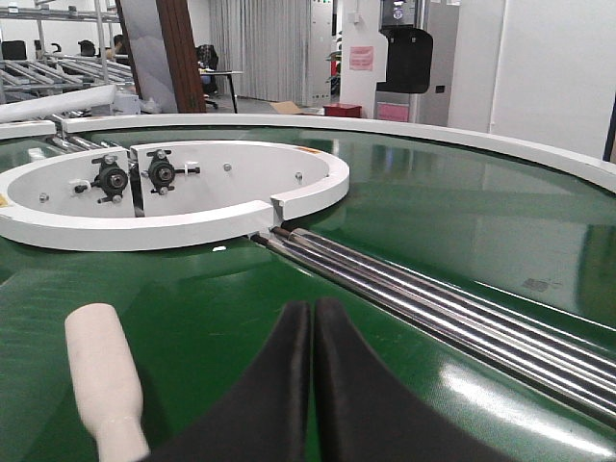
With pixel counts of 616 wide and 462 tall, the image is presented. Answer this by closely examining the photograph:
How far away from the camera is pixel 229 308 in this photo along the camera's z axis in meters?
0.495

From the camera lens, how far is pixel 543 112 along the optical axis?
10.345 ft

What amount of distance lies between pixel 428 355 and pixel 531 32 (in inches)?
129.17

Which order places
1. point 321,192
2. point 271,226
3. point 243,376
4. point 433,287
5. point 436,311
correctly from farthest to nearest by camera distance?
point 321,192 → point 271,226 → point 433,287 → point 436,311 → point 243,376

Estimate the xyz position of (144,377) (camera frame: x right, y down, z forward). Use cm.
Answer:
(-13.4, 13.4, 39.1)

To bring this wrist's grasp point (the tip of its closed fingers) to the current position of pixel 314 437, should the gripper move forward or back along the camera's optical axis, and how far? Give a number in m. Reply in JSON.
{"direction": "forward", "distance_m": 0.212}

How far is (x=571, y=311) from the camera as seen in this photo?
1.631ft

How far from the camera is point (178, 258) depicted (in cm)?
60.8

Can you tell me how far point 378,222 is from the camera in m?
0.752

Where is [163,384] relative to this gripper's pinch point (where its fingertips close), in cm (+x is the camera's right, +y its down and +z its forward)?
(-11.7, 10.7, 26.4)

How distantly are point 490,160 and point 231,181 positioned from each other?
0.638m

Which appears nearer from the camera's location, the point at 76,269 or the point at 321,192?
the point at 76,269

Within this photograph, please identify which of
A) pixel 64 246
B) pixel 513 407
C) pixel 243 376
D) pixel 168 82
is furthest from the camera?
pixel 168 82

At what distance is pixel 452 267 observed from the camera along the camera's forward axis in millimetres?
602

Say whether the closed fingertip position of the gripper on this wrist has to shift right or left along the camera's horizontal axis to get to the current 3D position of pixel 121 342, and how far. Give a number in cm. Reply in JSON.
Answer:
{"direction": "left", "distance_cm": 13.6}

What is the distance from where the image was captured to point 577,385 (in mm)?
383

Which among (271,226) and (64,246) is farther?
(271,226)

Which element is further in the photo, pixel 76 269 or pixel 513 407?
pixel 76 269

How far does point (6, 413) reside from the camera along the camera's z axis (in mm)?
353

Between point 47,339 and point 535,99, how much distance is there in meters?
3.357

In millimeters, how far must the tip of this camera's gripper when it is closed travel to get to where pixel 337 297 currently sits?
404

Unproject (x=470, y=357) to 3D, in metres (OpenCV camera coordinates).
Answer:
(0.140, 0.125, 0.418)

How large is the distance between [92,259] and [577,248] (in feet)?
2.104

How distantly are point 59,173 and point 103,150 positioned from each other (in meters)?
0.121

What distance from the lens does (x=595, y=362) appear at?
1.350ft

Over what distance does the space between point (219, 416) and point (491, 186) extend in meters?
0.968

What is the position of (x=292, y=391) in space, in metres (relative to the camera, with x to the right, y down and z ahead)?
(-0.003, 0.029, 0.078)
